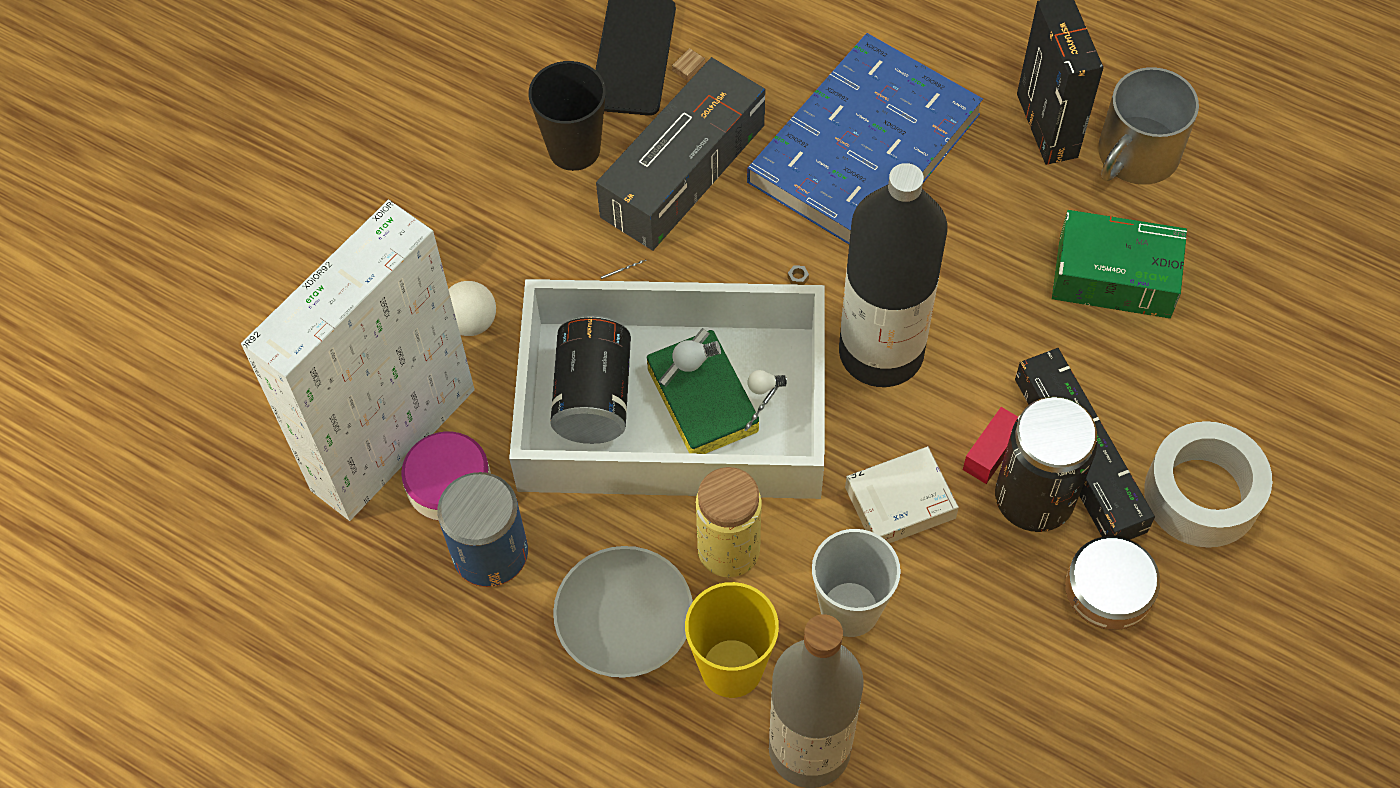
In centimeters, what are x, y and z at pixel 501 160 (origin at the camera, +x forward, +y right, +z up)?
(204.1, -21.6, 25.4)

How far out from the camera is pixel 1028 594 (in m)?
1.80

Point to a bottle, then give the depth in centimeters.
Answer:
(814, 706), 153.4 centimeters

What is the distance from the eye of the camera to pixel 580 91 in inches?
78.94

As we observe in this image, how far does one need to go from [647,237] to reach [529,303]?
168mm

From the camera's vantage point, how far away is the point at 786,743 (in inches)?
63.90

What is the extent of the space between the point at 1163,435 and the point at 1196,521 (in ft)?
0.41

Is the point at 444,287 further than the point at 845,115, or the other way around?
the point at 845,115

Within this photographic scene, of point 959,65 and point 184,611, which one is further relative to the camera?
point 959,65

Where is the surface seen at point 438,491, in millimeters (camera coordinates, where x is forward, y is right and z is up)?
(1819, -254, -95)

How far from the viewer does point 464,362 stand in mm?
1851

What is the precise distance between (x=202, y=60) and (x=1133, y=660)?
1.20m

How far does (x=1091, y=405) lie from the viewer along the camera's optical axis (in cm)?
184.7

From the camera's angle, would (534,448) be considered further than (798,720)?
Yes

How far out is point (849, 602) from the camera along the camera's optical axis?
1.79 m

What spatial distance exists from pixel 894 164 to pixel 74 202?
88.3 centimetres

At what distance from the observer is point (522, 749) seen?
1.73 meters

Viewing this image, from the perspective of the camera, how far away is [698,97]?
6.536 ft
